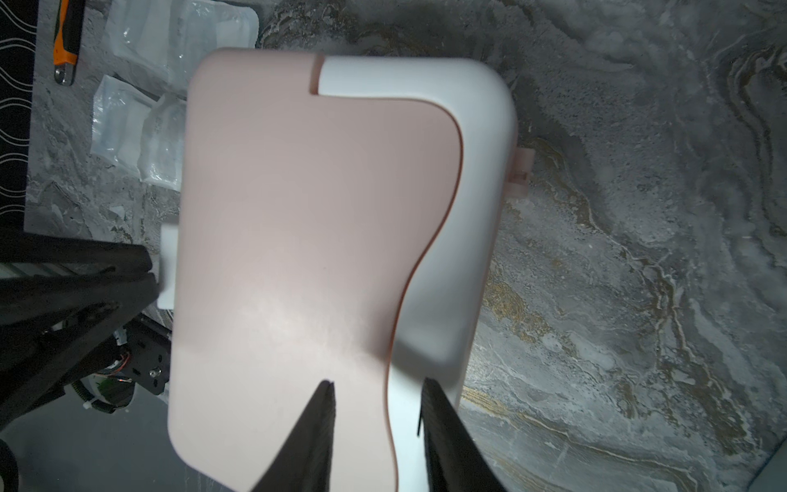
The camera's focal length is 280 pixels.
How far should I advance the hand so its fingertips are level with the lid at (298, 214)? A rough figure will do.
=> approx. 0.05 metres
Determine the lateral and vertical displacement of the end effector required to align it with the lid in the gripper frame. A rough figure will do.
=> 0.04 metres to the left / 0.04 metres up
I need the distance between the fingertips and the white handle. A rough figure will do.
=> approx. 0.08 metres
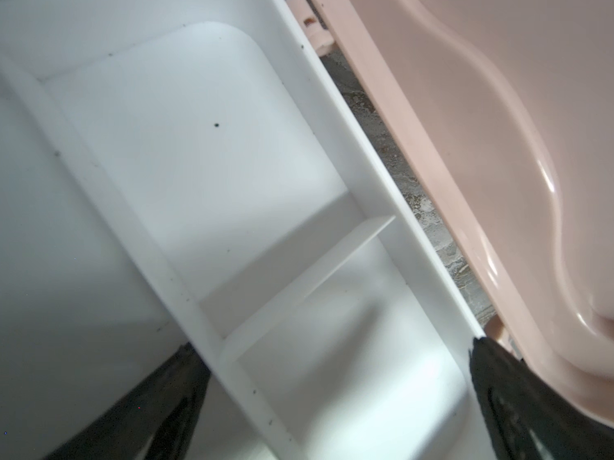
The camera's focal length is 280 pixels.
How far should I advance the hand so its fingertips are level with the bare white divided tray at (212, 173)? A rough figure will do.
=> approx. 0.03 metres
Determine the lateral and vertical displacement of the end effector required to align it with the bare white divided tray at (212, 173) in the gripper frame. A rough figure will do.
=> 0.05 metres to the left / 0.05 metres up
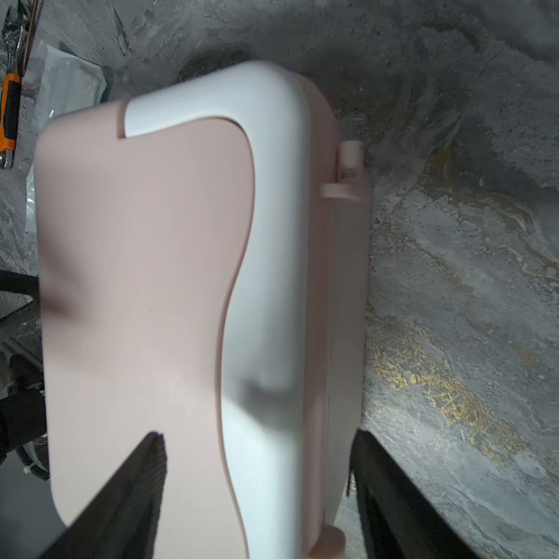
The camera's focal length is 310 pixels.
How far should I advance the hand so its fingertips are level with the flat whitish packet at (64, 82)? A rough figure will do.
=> approx. 0.36 metres
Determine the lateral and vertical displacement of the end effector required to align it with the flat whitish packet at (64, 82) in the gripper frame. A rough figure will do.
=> 0.24 metres to the left / 0.11 metres up
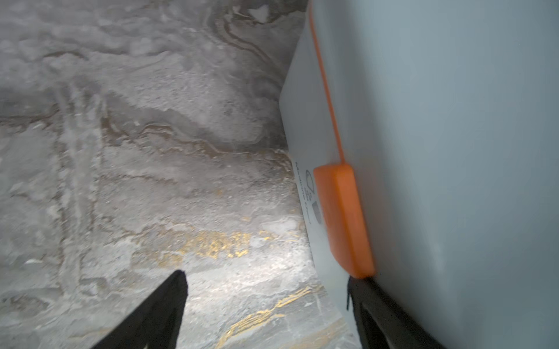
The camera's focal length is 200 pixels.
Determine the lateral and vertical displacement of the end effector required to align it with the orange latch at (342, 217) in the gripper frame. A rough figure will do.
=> 0.03 metres to the right / 0.04 metres up
